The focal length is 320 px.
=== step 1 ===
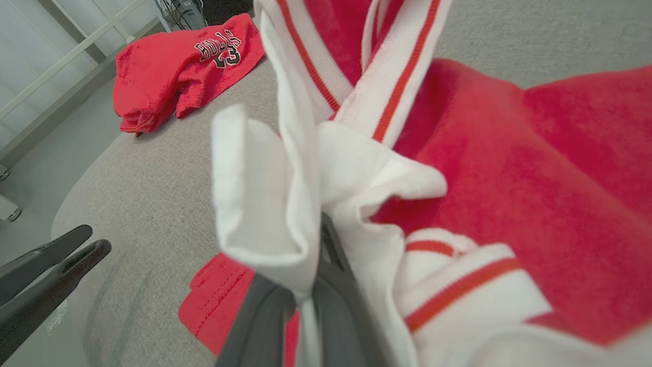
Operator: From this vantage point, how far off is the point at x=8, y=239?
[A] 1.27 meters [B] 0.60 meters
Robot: [A] 1.27 meters
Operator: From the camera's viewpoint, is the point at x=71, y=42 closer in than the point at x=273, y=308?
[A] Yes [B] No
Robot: [B] No
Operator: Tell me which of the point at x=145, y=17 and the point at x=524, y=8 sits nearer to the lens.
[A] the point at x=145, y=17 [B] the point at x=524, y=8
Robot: [B] the point at x=524, y=8
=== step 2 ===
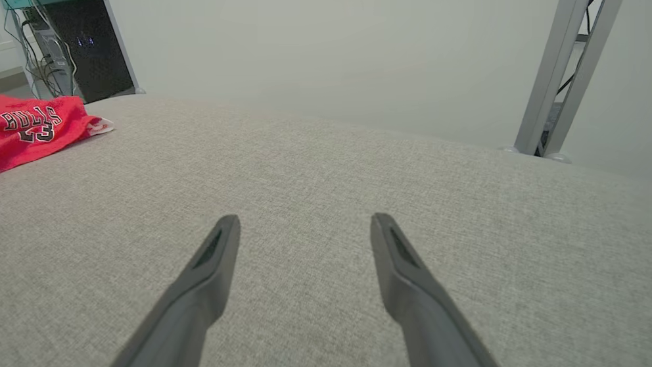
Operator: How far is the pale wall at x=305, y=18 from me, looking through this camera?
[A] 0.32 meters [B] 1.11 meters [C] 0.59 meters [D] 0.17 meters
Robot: [C] 0.59 meters
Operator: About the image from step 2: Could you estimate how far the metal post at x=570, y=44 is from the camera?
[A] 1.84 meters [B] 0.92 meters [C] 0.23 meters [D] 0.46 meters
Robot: [D] 0.46 meters
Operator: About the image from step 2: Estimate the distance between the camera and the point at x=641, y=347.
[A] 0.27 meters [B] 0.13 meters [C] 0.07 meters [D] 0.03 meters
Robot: [B] 0.13 meters
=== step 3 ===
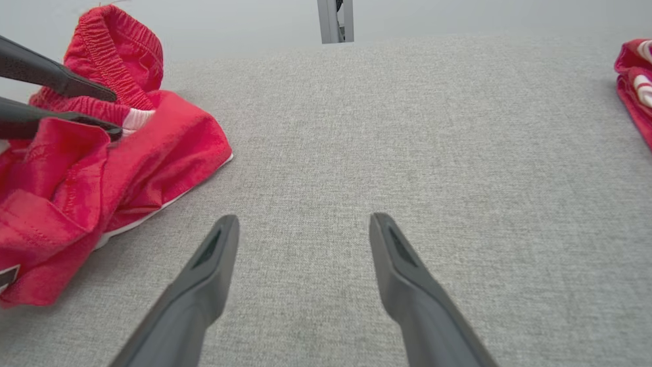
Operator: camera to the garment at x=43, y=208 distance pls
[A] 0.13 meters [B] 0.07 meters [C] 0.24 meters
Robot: [A] 0.13 meters
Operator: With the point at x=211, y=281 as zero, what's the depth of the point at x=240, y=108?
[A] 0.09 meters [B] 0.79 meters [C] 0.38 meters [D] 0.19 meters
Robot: [D] 0.19 meters
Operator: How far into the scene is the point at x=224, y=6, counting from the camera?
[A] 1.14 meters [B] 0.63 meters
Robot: [B] 0.63 meters
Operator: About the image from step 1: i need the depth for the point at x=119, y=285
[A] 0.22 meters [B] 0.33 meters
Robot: [A] 0.22 meters
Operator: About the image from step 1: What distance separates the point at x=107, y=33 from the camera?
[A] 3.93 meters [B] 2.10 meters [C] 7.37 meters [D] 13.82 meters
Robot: [B] 2.10 meters
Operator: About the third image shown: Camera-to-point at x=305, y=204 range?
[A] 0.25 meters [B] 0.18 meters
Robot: [B] 0.18 meters
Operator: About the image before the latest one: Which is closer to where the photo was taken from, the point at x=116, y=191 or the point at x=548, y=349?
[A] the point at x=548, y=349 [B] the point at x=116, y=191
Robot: [A] the point at x=548, y=349
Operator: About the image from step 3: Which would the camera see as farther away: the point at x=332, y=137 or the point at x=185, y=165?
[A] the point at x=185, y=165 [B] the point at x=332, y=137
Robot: [B] the point at x=332, y=137
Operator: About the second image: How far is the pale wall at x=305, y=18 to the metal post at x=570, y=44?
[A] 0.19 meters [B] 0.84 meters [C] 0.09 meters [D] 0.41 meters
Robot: [D] 0.41 meters
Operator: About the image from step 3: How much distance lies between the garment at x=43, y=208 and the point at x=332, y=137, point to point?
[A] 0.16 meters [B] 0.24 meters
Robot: [A] 0.16 meters
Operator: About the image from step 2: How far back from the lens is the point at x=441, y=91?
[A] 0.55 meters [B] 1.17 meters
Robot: [A] 0.55 meters
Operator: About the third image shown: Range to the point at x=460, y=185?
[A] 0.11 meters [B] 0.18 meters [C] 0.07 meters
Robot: [B] 0.18 meters
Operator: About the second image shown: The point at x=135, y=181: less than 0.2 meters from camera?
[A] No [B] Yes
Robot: [A] No
